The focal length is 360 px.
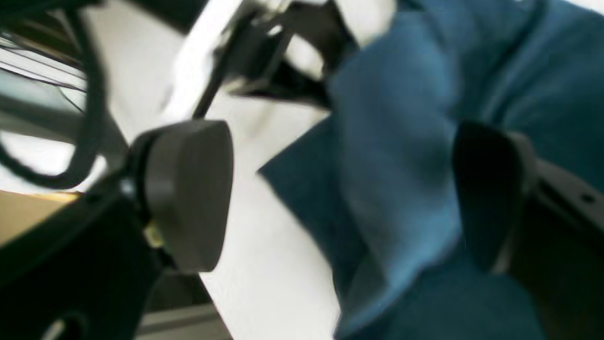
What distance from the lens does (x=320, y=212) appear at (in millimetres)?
266

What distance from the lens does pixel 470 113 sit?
21.8 cm

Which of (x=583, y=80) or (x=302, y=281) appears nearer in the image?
(x=583, y=80)

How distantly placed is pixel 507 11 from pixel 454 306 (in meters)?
0.188

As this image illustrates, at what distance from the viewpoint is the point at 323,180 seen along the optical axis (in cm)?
26.8

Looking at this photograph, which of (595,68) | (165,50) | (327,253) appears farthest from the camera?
(165,50)

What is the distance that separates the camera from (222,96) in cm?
34.3

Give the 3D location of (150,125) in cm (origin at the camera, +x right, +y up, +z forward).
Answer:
(-15.6, 4.7, 39.2)

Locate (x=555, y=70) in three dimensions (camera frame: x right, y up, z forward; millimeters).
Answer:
(149, 59, 196)

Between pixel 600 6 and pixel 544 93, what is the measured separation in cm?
6.1

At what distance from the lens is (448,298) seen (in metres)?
0.211

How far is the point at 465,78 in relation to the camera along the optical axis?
221mm

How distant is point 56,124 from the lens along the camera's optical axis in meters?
0.988

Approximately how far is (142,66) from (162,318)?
10.48 inches

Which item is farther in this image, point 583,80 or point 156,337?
point 156,337

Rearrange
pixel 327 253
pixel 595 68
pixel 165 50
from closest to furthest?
pixel 595 68, pixel 327 253, pixel 165 50

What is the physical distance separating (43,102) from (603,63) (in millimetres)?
1123

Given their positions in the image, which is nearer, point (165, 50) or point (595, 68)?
point (595, 68)

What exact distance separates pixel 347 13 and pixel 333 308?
226mm

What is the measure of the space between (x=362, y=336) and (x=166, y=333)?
17.7cm

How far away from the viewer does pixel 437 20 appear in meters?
0.230

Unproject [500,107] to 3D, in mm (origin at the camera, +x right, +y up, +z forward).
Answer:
(122, 38, 208)

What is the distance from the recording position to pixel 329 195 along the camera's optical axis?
264 mm
